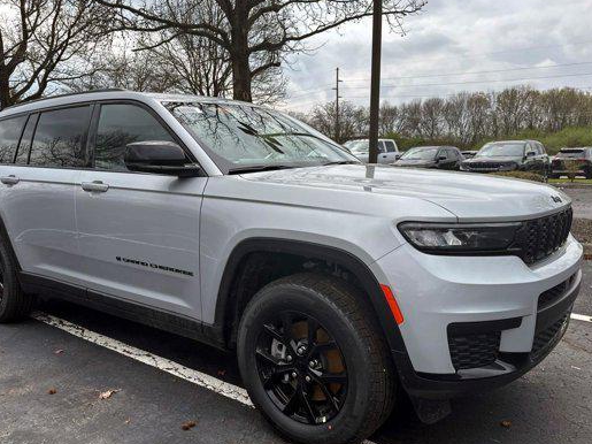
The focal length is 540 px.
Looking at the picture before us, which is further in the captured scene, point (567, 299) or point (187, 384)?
point (187, 384)

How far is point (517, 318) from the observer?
236cm

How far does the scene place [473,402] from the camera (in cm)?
331

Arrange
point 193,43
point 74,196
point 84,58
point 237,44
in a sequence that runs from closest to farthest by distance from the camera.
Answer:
point 74,196 → point 237,44 → point 84,58 → point 193,43

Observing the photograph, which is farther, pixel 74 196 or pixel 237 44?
pixel 237 44

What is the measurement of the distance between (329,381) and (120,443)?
1154mm

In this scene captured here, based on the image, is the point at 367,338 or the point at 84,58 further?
the point at 84,58

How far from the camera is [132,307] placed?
11.3 ft

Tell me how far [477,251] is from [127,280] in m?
2.21

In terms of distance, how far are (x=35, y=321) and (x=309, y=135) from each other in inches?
118

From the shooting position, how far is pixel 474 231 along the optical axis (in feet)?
7.71

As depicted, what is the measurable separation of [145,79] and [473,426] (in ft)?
83.1

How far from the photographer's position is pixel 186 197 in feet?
10.1

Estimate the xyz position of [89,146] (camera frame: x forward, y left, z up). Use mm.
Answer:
(3782, 1484, 540)

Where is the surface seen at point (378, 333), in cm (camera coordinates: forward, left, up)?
(249, -38, -51)

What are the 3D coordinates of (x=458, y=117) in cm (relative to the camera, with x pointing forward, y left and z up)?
(7127, -2123, 1368)

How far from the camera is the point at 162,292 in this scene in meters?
3.27

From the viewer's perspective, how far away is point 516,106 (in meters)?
66.2

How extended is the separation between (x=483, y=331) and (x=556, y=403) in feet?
4.65

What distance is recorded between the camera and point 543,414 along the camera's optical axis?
3.17 meters

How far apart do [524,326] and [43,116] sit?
383 centimetres

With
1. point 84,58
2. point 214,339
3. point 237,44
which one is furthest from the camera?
point 84,58

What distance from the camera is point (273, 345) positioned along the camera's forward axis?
111 inches
